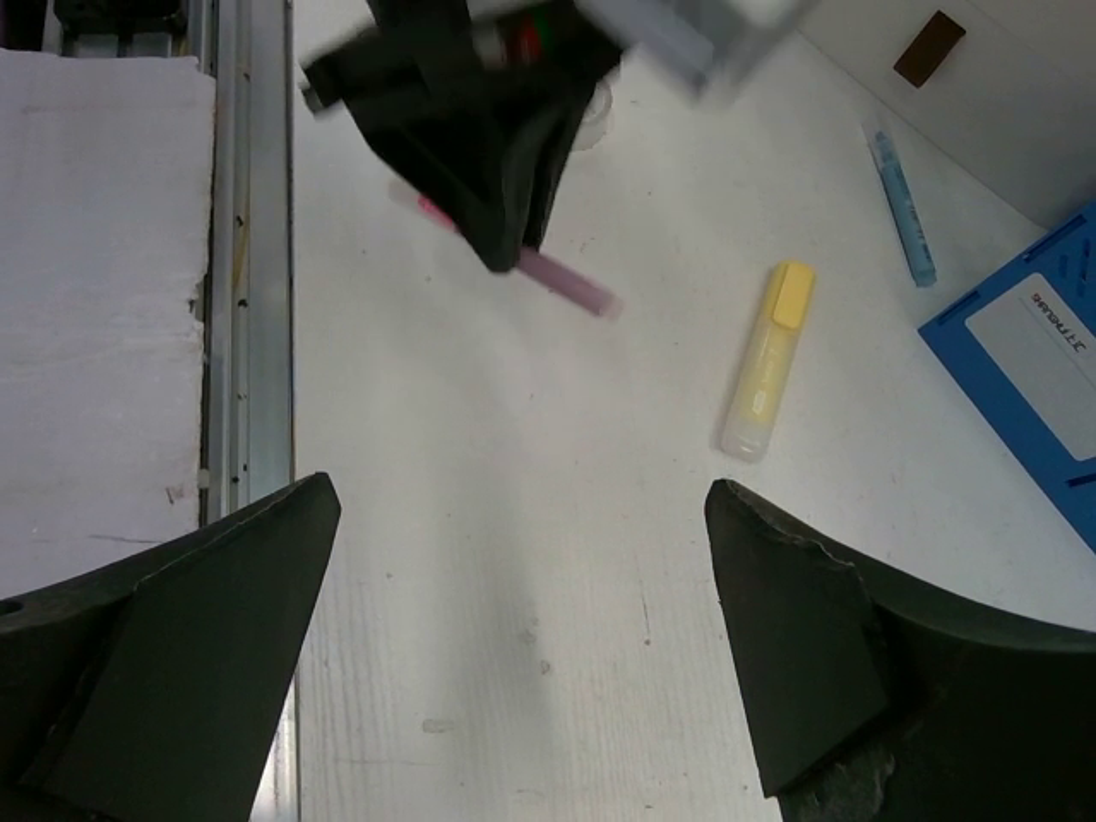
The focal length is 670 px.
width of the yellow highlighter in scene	2 centimeters
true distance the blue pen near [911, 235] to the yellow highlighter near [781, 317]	11 centimeters
